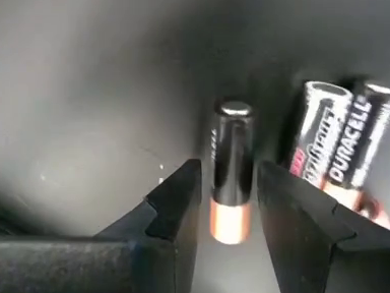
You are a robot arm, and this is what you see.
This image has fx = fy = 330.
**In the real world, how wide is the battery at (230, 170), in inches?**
I'd say 0.5 inches.

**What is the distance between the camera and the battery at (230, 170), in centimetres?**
10.3 centimetres, roughly.

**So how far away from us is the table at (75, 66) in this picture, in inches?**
Approximately 4.1 inches.

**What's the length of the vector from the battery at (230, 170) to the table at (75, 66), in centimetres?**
Around 5.9 centimetres.

